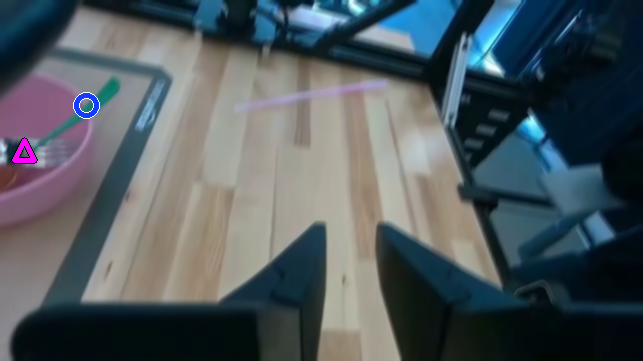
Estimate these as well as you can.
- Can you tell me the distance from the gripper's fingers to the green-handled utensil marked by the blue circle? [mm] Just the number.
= 295
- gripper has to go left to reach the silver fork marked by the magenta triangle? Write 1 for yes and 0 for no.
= 1
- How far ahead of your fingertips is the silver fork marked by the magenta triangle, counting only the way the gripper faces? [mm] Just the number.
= 187
